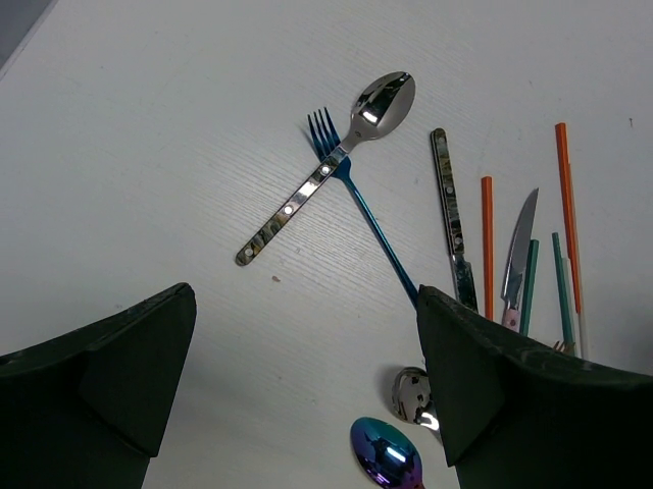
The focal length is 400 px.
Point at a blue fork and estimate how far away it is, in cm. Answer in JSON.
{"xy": [324, 138], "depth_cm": 34.2}
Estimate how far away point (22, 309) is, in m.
0.289
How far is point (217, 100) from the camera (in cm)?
32.8
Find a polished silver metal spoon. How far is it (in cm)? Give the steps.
Position in the image: (411, 387)
Edges: (404, 368), (418, 424)
Span in pixels = √((418 - 404)² + (424 - 368)²) = 58 px
Actual span ≈ 4.9 cm
Distance = focal length × actual span / span in pixels = 400 × 4.9 / 58 = 33.8 cm
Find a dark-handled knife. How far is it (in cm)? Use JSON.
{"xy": [463, 279], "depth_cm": 36.1}
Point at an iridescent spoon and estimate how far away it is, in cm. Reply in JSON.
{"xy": [386, 453], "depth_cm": 32.5}
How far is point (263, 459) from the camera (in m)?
0.318
